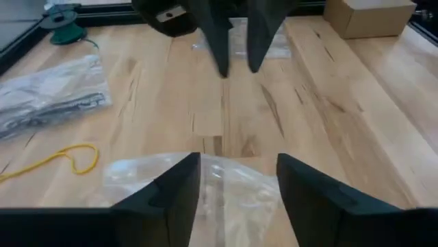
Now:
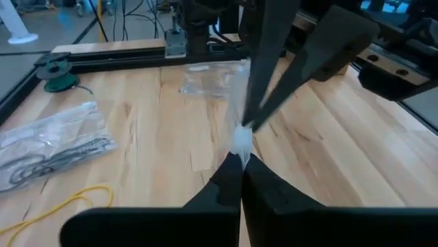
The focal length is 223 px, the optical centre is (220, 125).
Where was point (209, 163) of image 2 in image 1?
[215, 128]
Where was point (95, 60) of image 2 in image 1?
[105, 12]
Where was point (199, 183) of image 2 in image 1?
[198, 148]
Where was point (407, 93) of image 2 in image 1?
moved
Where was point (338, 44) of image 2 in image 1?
moved
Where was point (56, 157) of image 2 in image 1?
[46, 110]
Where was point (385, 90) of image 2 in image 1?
moved
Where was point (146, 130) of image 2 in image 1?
[148, 87]
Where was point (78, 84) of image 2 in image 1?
[85, 37]
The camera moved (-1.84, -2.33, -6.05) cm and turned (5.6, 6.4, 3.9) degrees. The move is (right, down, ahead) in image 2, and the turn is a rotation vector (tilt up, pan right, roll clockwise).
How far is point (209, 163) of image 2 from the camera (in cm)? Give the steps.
Match in image 1: (215, 128)
Lens distortion: small
With the camera's turn undone = (215, 128) rotated by (-5.6, -6.4, -3.9) degrees = (191, 151)
Disparity in x = 191 - 209 = -18 px
Pixels from centre = 191 - 220 = -29 px
Depth = (focal length * move right - pixels from centre * move ahead) / disparity = (223 * (-1.84) - (-29) * (-6.05)) / (-18) = (-410.32 - 175.45) / (-18) = -585.77 / (-18) = 32.5 cm
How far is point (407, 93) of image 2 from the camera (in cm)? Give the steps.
Match in image 1: it moved, so can't triangulate
Depth by eye ≈ 15.4 cm
